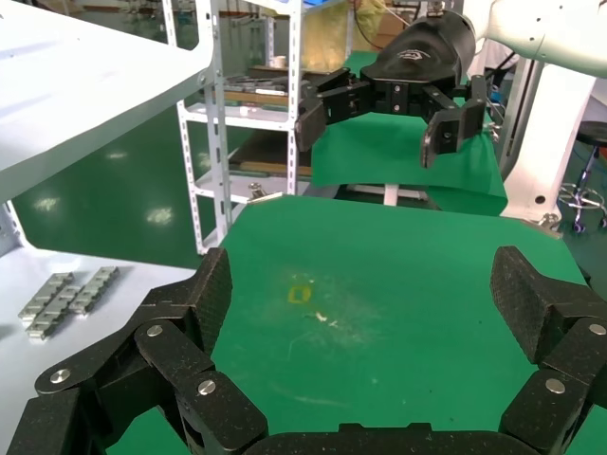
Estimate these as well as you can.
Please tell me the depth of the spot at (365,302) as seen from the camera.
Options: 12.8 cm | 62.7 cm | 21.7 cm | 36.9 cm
62.7 cm
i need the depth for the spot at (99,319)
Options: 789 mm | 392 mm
789 mm
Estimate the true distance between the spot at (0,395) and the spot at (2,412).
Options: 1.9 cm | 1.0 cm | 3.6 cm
3.6 cm
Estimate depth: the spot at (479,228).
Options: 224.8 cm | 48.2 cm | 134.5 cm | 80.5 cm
80.5 cm
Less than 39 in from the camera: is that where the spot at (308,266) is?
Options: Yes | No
Yes
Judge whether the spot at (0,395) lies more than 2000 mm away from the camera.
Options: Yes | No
No
